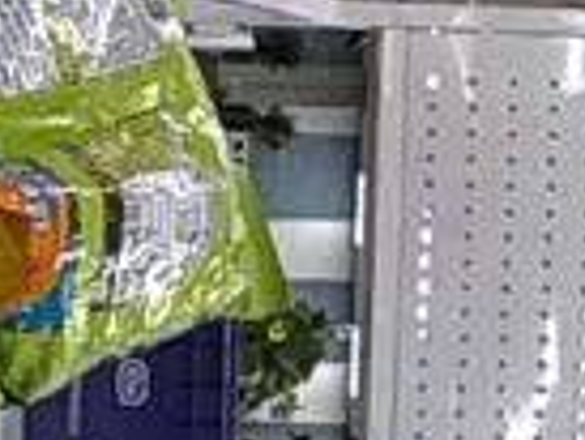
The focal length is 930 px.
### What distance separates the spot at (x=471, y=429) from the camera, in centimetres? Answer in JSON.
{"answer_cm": 61.1}

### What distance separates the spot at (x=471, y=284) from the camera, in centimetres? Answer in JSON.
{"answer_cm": 59.9}

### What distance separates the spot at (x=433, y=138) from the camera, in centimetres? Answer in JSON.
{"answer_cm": 58.7}

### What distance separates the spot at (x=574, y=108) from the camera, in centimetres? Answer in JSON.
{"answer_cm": 58.9}

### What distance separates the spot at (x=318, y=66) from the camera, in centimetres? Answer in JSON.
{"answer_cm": 1106.0}

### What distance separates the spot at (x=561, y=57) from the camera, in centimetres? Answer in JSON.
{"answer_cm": 58.5}

